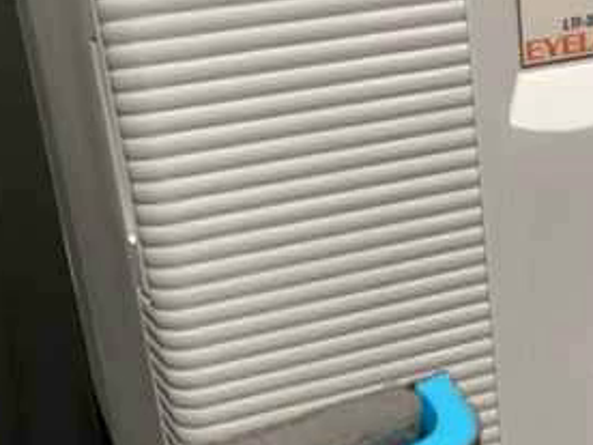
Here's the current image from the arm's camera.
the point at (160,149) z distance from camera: 28.6 centimetres
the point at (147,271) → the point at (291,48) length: 8.0 centimetres
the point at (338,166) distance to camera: 29.7 centimetres
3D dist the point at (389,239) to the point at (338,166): 2.9 centimetres
